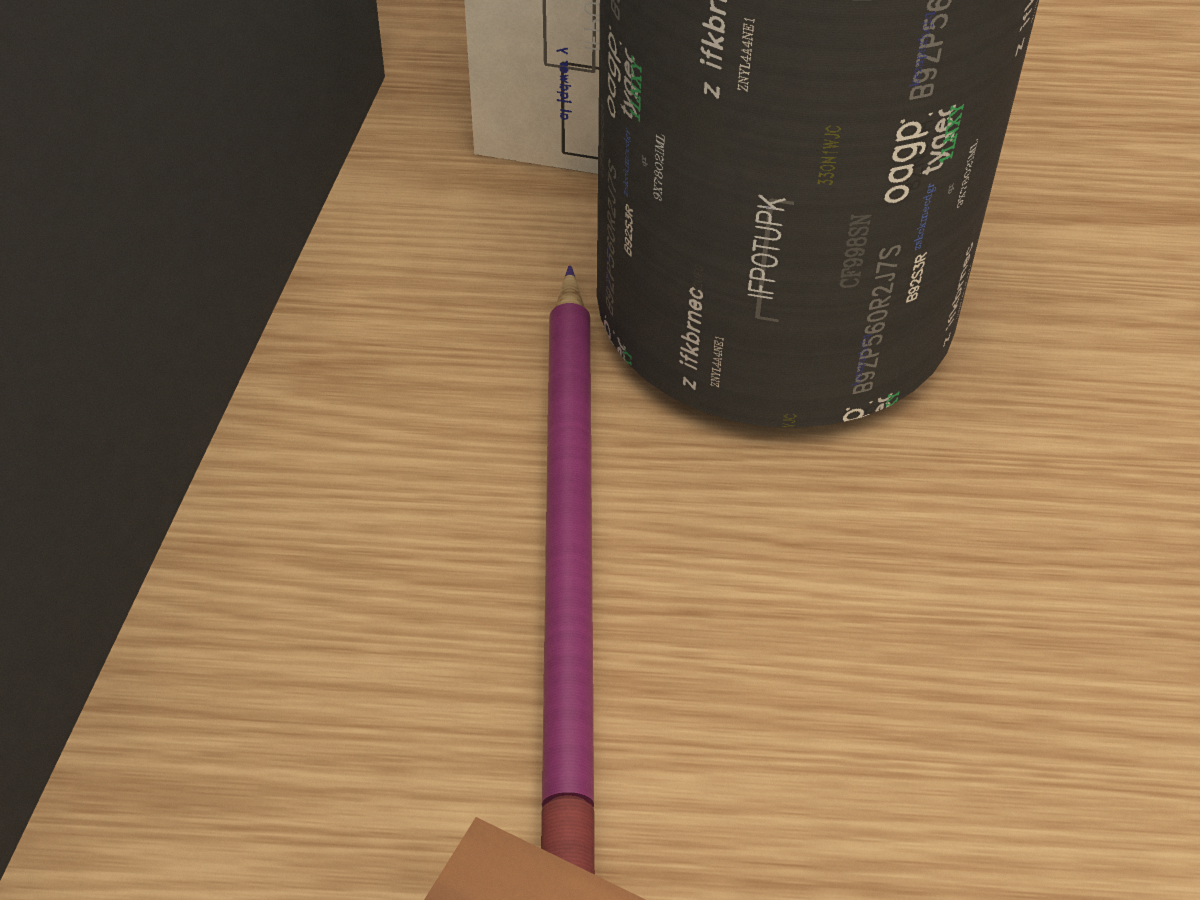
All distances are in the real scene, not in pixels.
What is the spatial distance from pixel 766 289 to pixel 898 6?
0.06 metres

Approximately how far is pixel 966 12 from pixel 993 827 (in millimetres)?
120

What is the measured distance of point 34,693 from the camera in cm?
23.5

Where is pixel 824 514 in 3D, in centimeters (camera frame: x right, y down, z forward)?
(3.9, 1.1, 28.0)

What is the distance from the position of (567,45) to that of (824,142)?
0.309 ft

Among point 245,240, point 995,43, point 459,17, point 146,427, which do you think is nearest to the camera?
point 995,43

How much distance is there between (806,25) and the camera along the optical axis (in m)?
0.22

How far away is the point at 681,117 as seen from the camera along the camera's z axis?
0.24 meters

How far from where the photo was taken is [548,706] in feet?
0.81

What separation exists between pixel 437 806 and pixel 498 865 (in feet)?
0.18

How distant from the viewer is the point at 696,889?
23.4 cm

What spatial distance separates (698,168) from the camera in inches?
9.74

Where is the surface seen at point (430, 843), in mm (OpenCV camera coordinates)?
(-25, 59, 239)

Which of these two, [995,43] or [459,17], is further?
[459,17]

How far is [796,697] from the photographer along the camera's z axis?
0.26 meters

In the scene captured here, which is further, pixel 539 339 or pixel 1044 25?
pixel 1044 25

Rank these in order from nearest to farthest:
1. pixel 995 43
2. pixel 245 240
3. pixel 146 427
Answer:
pixel 995 43, pixel 146 427, pixel 245 240

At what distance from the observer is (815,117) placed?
0.23 meters

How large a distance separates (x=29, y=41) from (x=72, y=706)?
0.338 feet

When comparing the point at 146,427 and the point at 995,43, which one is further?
the point at 146,427

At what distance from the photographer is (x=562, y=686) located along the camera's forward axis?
0.25 metres

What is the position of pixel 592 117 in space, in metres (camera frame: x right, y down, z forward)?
(-0.002, -0.068, 0.326)

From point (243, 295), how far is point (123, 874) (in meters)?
0.11
